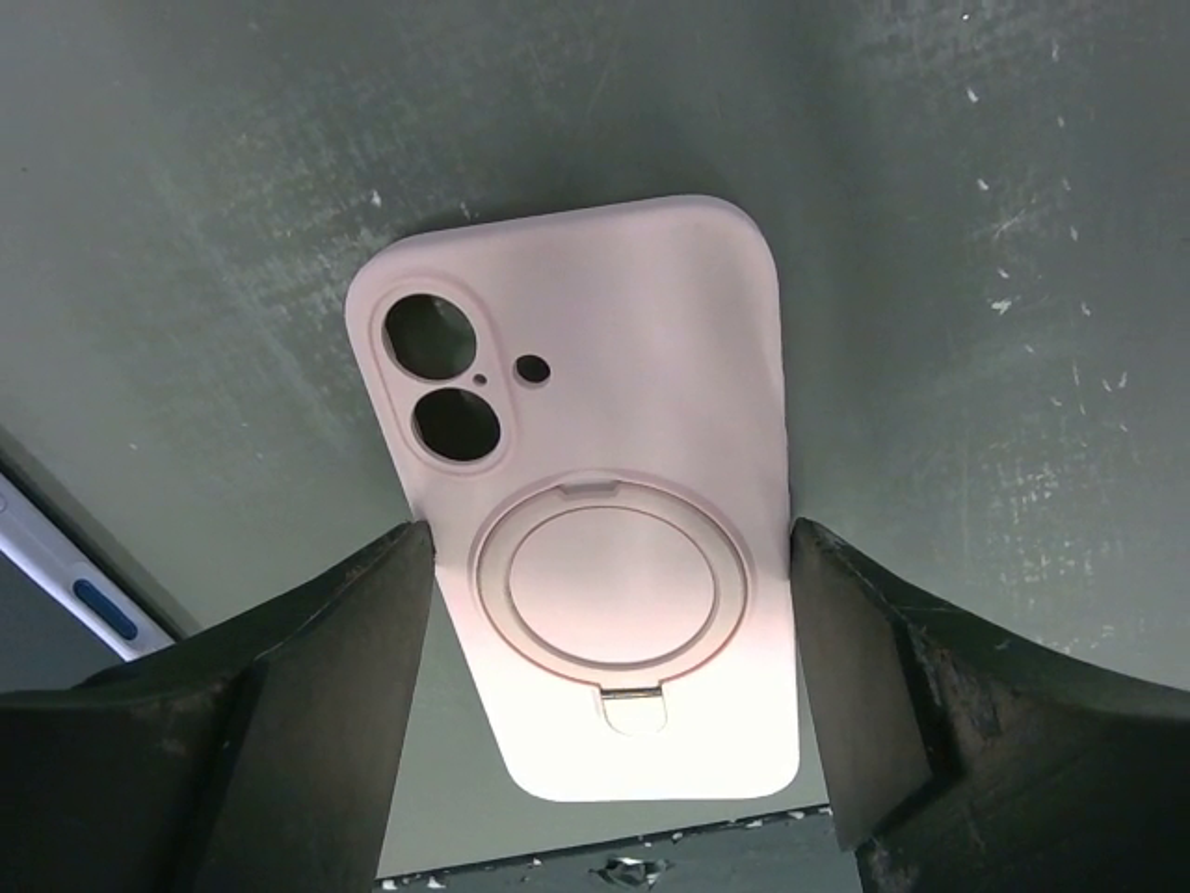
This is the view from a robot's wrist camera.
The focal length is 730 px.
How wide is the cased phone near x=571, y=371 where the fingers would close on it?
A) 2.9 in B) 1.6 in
A
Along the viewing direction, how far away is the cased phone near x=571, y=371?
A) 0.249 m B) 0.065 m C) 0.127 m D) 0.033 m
C
